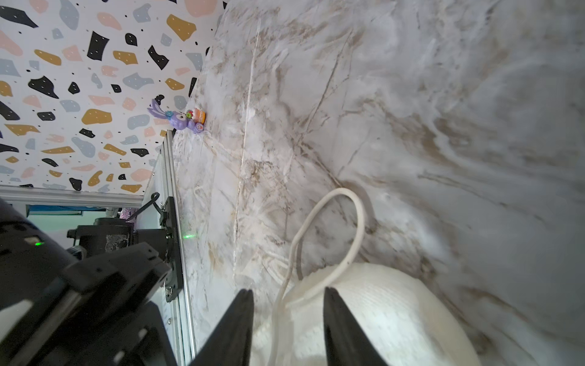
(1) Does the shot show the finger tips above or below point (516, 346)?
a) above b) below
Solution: a
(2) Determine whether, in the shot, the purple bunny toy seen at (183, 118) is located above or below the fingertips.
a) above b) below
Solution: a
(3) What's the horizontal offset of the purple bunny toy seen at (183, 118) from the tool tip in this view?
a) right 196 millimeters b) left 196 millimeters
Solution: b
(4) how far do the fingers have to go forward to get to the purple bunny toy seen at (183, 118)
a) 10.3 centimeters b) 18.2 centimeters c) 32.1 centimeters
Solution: c
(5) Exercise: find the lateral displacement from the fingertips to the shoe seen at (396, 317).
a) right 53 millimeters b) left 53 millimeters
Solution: a
